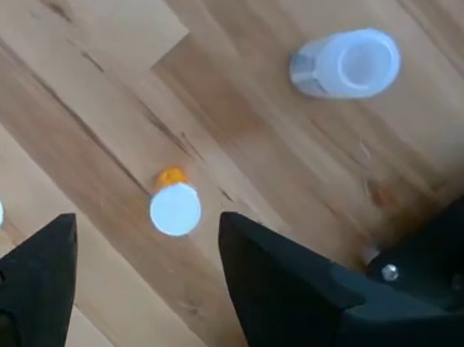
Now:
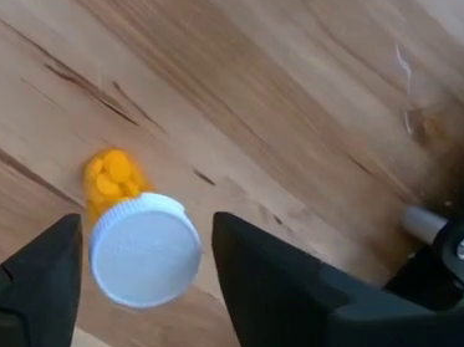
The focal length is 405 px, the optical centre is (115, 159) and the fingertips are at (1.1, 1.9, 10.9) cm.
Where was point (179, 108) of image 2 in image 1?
[217, 153]
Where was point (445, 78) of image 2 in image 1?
[395, 164]
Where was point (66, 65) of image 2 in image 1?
[159, 120]
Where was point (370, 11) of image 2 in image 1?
[343, 117]
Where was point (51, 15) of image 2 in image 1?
[156, 94]
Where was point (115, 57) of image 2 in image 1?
[186, 120]
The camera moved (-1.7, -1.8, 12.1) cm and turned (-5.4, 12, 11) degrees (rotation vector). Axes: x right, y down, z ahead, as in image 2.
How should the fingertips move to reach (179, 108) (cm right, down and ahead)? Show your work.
In image 1: (217, 153)
Lens distortion: small
Corrected for the turn = (217, 153) rotated by (5.4, -12, -11) degrees = (124, 105)
Parallax in x = 124 - 179 = -55 px
Pixels from centre = 124 - 115 = 9 px
Depth = (focal length * move right - pixels from centre * move ahead) / parallax = (405 * (-1.7) - 9 * 12.1) / (-55) = (-688.5 - 108.9) / (-55) = -797.4 / (-55) = 14.5 cm
Right of the camera = (x - centre x) * depth / focal length = (179 - 115) * 14.5 / 405 = 2.3 cm
Down from the camera = (y - centre y) * depth / focal length = (108 - 159) * 14.5 / 405 = -1.8 cm
Offset = (right, down, depth) - fingertips = (2.3, -1.8, 14.5) - (1.1, 1.9, 10.9) = (1.2, -3.7, 3.6) cm
Between the fingers? no
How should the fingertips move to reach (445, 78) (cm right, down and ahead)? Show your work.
In image 1: (395, 164)
Lens distortion: small
Corrected for the turn = (395, 164) rotated by (5.4, -12, -11) degrees = (279, 87)
Parallax in x = 279 - 445 = -166 px
Pixels from centre = 279 - 115 = 164 px
Depth = (focal length * move right - pixels from centre * move ahead) / parallax = (405 * (-1.7) - 164 * 12.1) / (-166) = (-688.5 - 1984.4) / (-166) = -2672.9 / (-166) = 16.1 cm
Right of the camera: about 13.3 cm
Down from the camera: about -3.3 cm
Offset = (right, down, depth) - fingertips = (13.3, -3.3, 16.1) - (1.1, 1.9, 10.9) = (12.2, -5.2, 5.2) cm
Between the fingers? no
